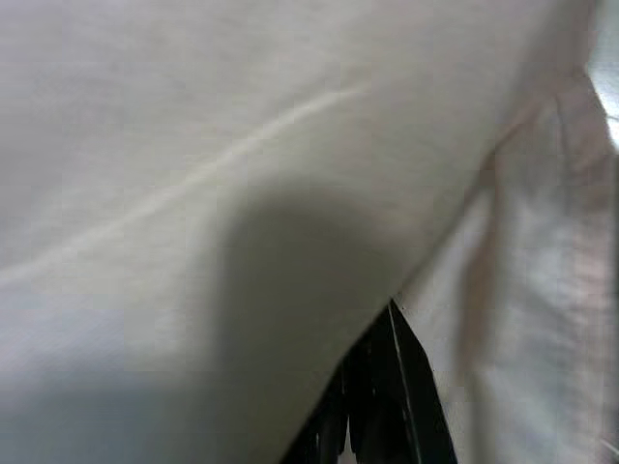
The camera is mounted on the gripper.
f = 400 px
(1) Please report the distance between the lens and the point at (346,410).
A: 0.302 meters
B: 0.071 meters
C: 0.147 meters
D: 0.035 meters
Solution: B
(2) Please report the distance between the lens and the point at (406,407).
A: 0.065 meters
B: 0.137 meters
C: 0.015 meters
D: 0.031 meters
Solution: A
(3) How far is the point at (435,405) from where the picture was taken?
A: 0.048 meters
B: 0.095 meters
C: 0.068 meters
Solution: C
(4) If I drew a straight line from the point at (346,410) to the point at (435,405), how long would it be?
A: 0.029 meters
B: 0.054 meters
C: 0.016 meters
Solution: C
